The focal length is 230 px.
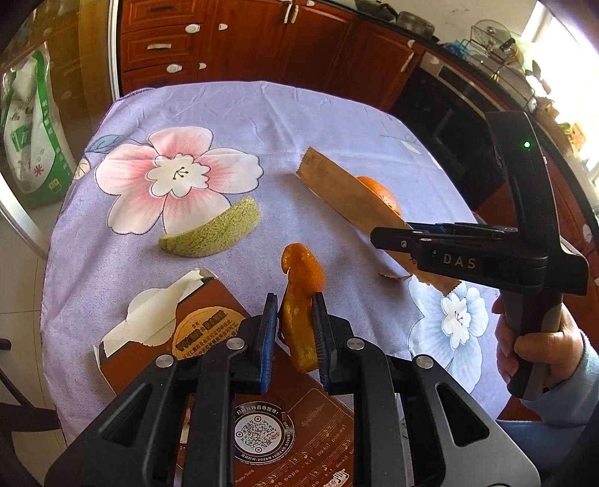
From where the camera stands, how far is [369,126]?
37.1 cm

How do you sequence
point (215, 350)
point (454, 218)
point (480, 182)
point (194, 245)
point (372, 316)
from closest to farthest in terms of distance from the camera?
point (215, 350)
point (194, 245)
point (372, 316)
point (454, 218)
point (480, 182)

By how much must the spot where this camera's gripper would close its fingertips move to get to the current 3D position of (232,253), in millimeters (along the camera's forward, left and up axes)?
(45, 47, 28)

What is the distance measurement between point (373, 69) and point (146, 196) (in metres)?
1.24

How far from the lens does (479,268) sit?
91 mm

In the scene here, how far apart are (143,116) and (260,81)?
220mm

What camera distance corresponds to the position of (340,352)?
2.94 inches

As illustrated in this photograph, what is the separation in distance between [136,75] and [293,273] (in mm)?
1304

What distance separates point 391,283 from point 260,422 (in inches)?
6.43

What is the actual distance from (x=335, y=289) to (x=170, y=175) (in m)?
0.18

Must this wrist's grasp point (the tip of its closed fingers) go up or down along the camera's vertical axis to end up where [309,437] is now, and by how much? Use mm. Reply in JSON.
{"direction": "down", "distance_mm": 81}

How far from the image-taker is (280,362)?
12.3 cm

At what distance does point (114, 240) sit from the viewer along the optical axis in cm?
14.5

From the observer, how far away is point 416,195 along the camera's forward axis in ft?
0.97

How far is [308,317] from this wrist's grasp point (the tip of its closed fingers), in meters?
0.02

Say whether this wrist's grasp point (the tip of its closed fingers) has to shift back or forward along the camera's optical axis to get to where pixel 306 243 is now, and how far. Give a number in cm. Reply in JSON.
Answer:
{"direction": "forward", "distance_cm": 6.8}

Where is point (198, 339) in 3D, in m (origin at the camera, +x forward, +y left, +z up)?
(0.116, 0.054, -0.054)

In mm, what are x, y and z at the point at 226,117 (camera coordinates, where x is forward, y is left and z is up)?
(266, 89, 170)

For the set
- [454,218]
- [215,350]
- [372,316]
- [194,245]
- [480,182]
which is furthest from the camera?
[480,182]

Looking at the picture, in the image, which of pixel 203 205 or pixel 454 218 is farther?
pixel 454 218

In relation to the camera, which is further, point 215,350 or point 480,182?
point 480,182

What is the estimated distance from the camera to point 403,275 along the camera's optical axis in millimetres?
212

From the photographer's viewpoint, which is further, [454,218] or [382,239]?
[454,218]

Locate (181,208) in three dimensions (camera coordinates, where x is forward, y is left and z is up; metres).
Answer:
(0.180, 0.096, 0.031)

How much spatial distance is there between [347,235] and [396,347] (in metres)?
0.11

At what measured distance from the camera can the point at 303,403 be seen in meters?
0.11

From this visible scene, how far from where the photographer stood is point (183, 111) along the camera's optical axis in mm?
254
